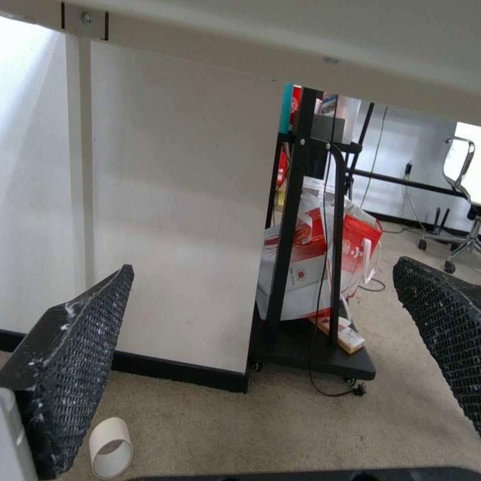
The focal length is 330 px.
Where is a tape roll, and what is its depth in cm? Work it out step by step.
Location: (109, 441)
Opposite edges: (89, 451), (131, 444)
Span in the image = sqrt((131 - 89)^2 + (451 - 444)^2) = 43 px
Physical span ≈ 9.1 cm
Distance from the camera = focal length * physical span / span in the image = 330 * 9.1 / 43 = 69.8 cm
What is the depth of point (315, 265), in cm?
102.6
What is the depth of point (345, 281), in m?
1.210
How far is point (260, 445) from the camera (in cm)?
83.6
